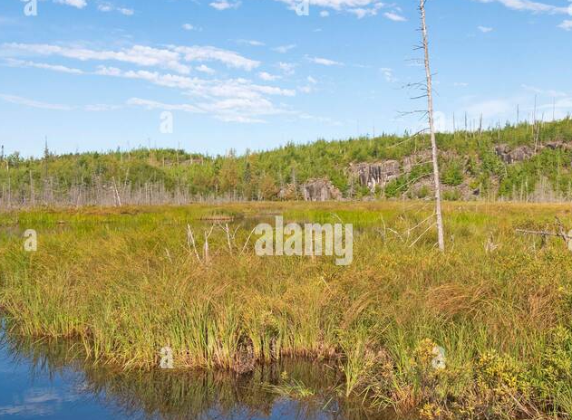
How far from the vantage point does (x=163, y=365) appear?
10958mm

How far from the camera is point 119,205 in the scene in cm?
5342

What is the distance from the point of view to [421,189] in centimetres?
6404

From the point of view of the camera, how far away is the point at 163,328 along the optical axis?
11373mm

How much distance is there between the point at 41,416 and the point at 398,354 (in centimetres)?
520

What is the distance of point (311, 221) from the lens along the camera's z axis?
31.2 meters

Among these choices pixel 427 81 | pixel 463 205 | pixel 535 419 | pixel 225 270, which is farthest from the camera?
pixel 463 205

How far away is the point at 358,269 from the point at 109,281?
17.4 ft

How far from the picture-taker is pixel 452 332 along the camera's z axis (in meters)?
9.26

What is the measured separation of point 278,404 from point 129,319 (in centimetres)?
383

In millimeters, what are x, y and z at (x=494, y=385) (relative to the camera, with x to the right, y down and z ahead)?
(2594, 2178, 7715)

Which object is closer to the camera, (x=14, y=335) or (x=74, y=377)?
(x=74, y=377)

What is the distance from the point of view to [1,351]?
12.4 m

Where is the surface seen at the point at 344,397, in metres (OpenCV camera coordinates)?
(0.88, 2.80, 9.26)

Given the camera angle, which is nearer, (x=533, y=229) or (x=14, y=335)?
(x=14, y=335)

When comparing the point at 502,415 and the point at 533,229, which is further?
the point at 533,229

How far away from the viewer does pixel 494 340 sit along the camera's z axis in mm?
8684

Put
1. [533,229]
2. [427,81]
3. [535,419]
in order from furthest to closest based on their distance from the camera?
[533,229] > [427,81] > [535,419]

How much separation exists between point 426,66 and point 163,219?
16.9 m

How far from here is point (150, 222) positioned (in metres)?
28.5

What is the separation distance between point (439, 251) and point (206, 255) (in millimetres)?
5279

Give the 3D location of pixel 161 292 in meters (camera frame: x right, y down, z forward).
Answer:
(-2.34, 1.58, 12.09)

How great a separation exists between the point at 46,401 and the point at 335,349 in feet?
15.5
